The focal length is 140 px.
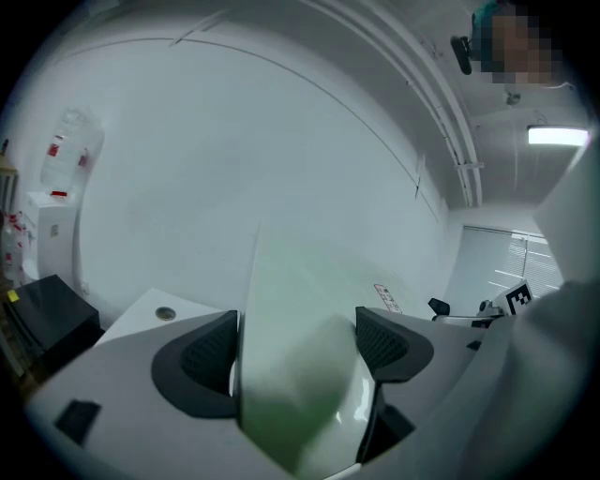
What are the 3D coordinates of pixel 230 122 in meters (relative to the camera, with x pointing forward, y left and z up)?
(0.557, 0.359, 0.609)

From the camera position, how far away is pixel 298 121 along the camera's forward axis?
68.5 cm

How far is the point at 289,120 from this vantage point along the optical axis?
0.666 m

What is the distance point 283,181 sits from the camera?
0.716m

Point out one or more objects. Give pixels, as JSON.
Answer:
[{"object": "folder", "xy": [292, 376]}]

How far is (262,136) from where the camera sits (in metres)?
0.632

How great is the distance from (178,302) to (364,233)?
1.125m

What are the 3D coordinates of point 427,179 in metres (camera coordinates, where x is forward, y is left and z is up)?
(1.333, -1.587, 0.764)

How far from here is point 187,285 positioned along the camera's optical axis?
59.6 cm

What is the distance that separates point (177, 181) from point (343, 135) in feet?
3.346

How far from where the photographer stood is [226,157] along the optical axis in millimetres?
589

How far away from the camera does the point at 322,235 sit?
85.3cm

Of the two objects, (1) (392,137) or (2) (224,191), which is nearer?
(2) (224,191)

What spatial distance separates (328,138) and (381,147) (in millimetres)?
540

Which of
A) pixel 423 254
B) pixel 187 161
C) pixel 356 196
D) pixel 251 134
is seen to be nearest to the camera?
pixel 187 161

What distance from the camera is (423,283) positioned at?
5.390 feet

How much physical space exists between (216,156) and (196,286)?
66.2cm
